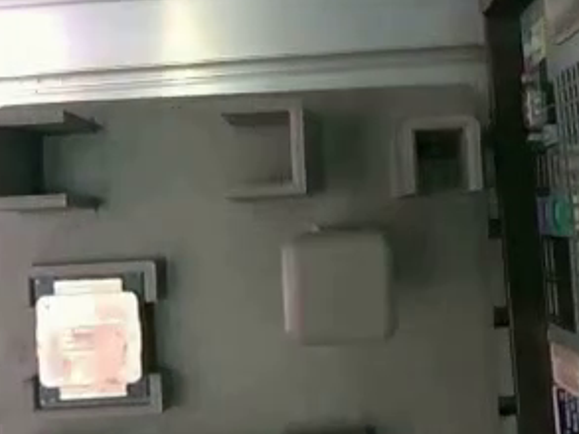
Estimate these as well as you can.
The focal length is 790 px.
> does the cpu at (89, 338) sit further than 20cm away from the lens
yes
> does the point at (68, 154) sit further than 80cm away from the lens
no
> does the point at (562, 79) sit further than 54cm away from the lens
no
